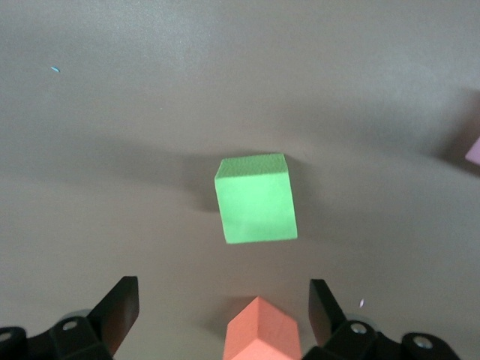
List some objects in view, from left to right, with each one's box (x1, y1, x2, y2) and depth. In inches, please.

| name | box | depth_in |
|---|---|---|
| green foam block | [214, 154, 298, 244] | 9.1 |
| orange foam block | [223, 297, 302, 360] | 11.9 |

